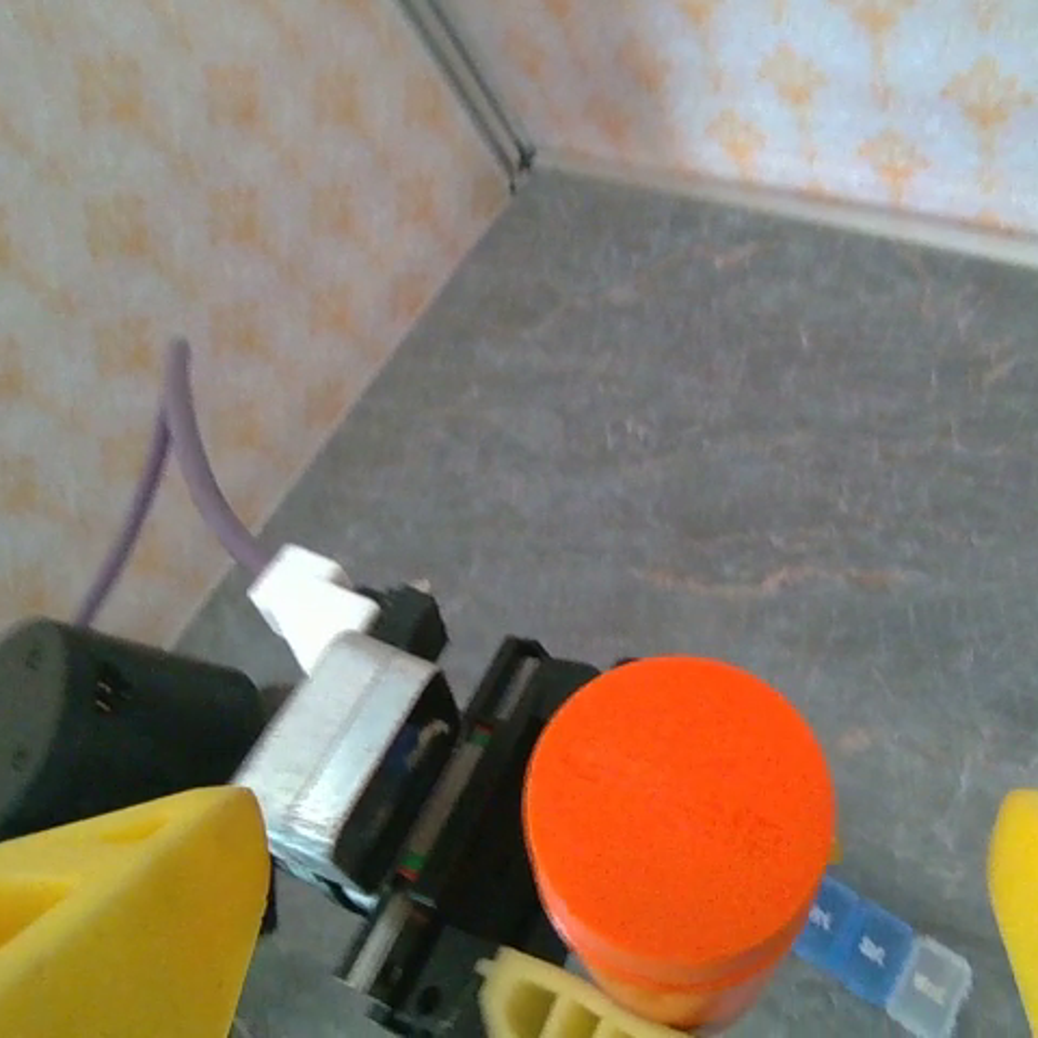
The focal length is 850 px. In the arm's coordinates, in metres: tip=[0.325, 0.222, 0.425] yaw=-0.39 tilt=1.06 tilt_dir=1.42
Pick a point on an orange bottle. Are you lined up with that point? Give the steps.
Orange bottle: at (677, 799)
Going straight down, the gripper lands at: (738, 882)
Error right in the picture ≈ -0.008 m
Error up in the picture ≈ 0.013 m
Picture right, in the arm's axes = (cos(yaw), sin(yaw)) = (cos(-0.39), sin(-0.39)) = (0.925, -0.380)
Picture up, in the arm's axes = (-sin(yaw), cos(yaw)) = (0.380, 0.925)
Move = error right × picture right + error up × picture up = -0.008 × (0.925, -0.380) + 0.013 × (0.380, 0.925) = (-0.002, 0.015) m
New position = tip + move = (0.325, 0.222) + (-0.002, 0.015) = (0.323, 0.237) m
Distance to move = √((-0.002)² + 0.015²) = 0.015 m
Lined up (within 0.02 m)? 0.015 < 0.02, so yes
